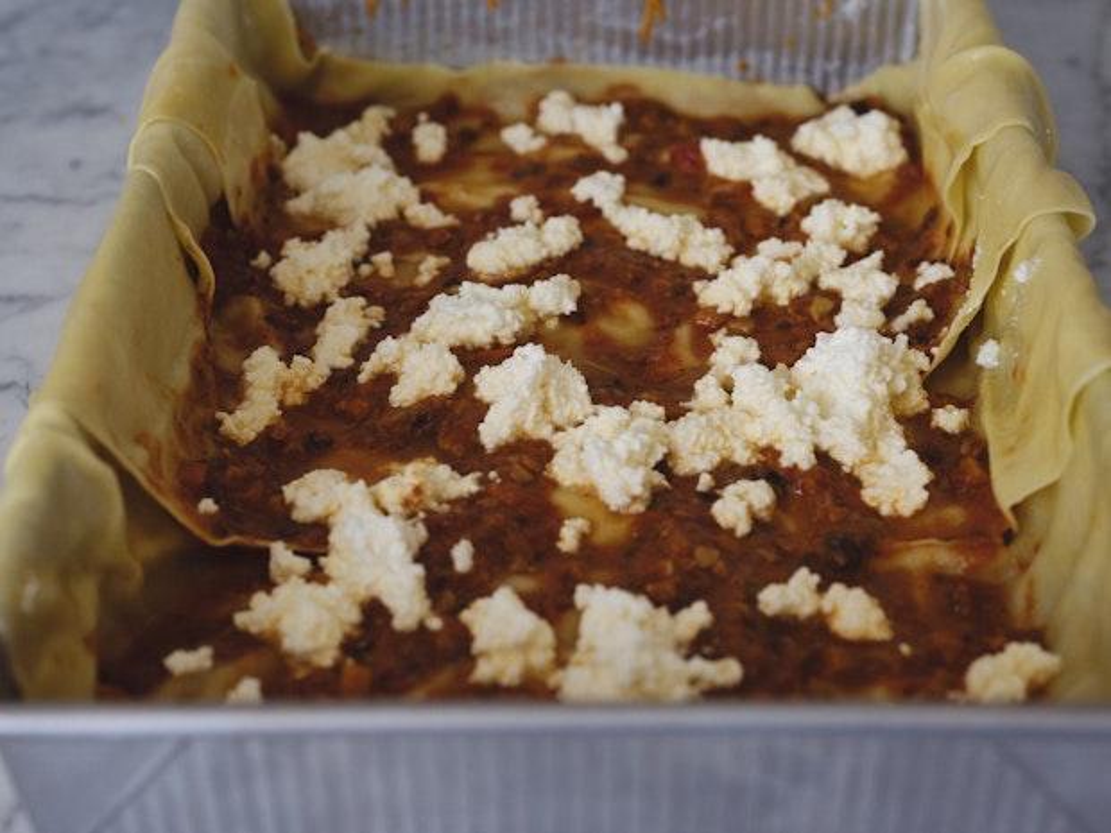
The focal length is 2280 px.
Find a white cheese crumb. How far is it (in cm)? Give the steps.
Pixel: (638, 651)
Endpoints: (577, 642), (740, 667)
Apparent size = sqrt((740 - 577)^2 + (667 - 642)^2) = 165 px
Actual size ≈ 4.0 cm
Depth = focal length * actual size / apparent size = 2280 * 4.0 / 165 = 55.3 cm
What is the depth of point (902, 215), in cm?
74.2
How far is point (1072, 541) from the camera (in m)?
0.585
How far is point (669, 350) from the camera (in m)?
0.674
